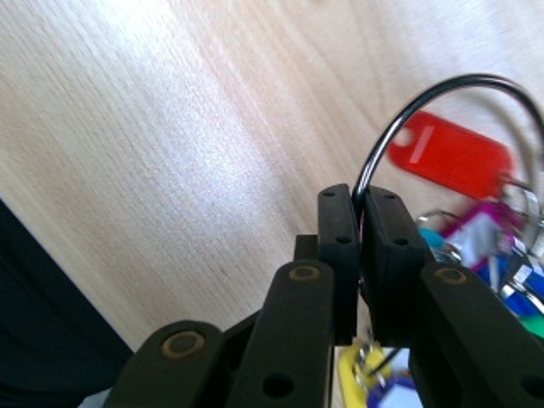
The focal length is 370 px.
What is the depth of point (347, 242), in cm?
8.1
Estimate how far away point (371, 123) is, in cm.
13.4
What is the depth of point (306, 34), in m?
0.125
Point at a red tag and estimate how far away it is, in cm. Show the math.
Location: (449, 155)
Edges: (411, 139), (504, 178)
Size in the image = sqrt((504 - 411)**2 + (178 - 139)**2) = 101 px
Actual size ~ 3.7 cm
Distance from the camera = focal length * actual size / size in the image = 370 * 3.7 / 101 = 13.6 cm
